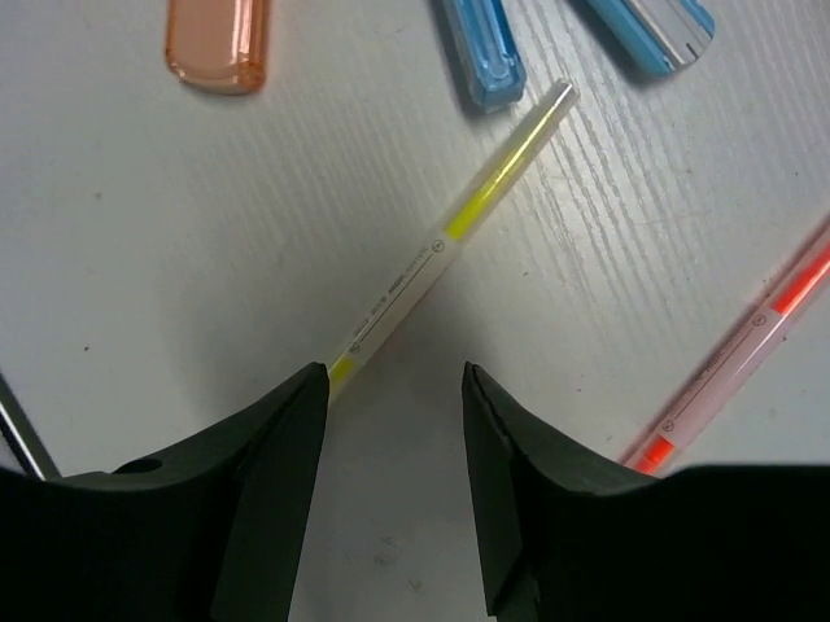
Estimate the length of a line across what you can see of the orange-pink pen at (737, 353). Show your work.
Actual size ~ 1.1 cm
Edge pixels: (727, 344), (755, 369)
Size in the image = sqrt((755 - 727)**2 + (369 - 344)**2) = 38 px
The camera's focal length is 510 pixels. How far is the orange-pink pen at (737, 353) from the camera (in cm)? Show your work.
Distance from the camera = focal length * actual size / size in the image = 510 * 1.1 / 38 = 14.8 cm
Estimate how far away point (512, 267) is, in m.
0.154
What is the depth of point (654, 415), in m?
0.159
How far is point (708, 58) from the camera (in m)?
0.137
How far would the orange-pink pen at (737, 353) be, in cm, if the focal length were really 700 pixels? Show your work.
Distance from the camera = focal length * actual size / size in the image = 700 * 1.1 / 38 = 20.3 cm
